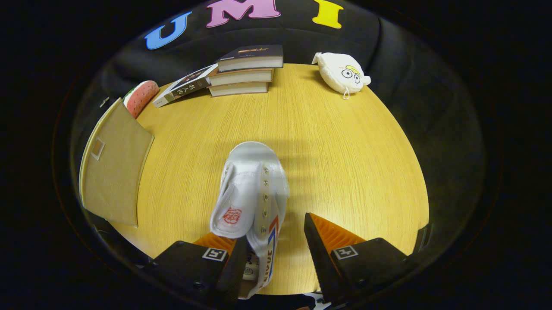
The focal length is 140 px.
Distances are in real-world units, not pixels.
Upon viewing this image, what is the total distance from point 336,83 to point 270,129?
245 millimetres

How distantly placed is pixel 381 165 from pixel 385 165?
1.2cm

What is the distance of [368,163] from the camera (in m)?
0.224

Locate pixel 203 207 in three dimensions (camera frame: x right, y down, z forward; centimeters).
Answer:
(-12.2, 8.6, 19.3)

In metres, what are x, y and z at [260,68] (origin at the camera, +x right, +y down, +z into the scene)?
(-0.045, -0.253, 0.269)

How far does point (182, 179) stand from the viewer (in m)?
0.217

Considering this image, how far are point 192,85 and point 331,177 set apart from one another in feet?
1.445

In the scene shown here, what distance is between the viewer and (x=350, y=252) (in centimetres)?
6.2

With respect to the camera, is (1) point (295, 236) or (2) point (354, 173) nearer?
(1) point (295, 236)

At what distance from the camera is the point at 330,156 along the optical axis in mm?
236

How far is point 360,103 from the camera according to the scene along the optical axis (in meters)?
0.317

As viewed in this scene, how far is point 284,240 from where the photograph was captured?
6.72 inches

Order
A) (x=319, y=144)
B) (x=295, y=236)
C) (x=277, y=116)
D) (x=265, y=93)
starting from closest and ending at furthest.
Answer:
(x=295, y=236), (x=319, y=144), (x=277, y=116), (x=265, y=93)

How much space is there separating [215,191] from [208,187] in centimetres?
1.7

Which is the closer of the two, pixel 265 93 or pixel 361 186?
pixel 361 186

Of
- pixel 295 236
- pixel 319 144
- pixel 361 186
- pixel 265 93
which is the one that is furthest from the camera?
pixel 265 93

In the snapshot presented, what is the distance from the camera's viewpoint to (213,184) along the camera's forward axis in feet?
0.701

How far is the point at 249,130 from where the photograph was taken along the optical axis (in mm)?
268

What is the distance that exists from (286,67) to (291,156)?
47.1cm

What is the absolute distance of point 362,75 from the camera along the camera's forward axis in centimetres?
28.9

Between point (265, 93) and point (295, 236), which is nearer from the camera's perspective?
point (295, 236)

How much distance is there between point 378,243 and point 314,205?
135 millimetres

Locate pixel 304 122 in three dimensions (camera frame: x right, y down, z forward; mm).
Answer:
(51, -88, 277)
